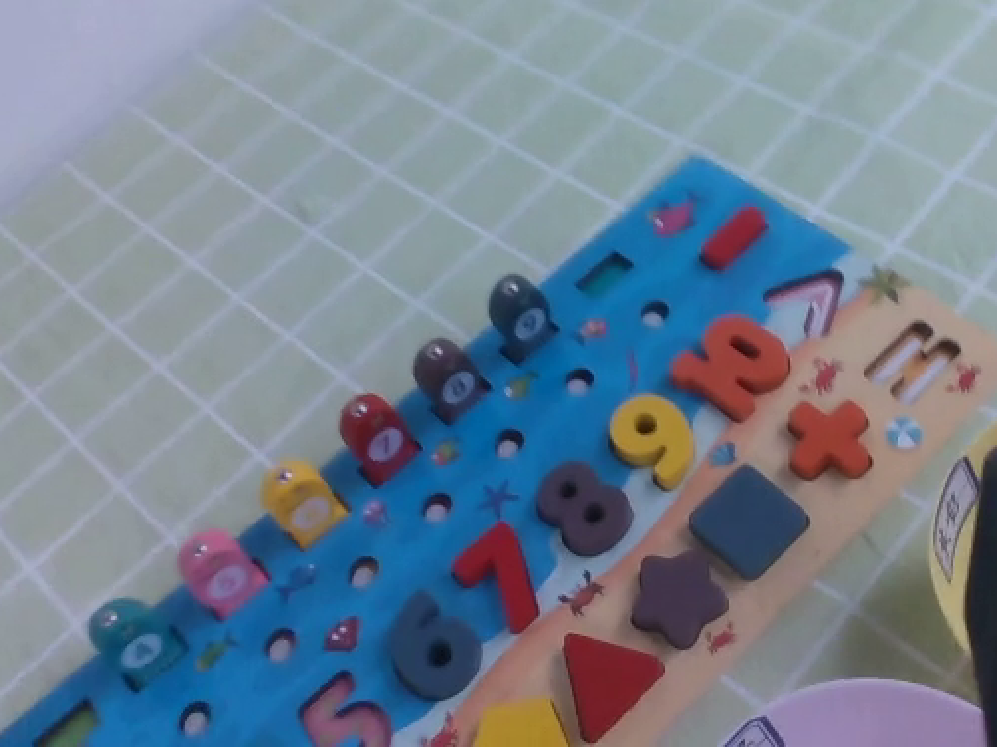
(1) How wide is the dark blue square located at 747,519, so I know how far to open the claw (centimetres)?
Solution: ~3.4 centimetres
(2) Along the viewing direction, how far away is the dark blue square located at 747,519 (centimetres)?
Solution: ~43.9 centimetres
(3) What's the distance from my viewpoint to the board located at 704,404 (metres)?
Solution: ~0.482 metres
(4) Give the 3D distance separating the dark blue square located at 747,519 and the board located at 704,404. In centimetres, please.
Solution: ~5.9 centimetres
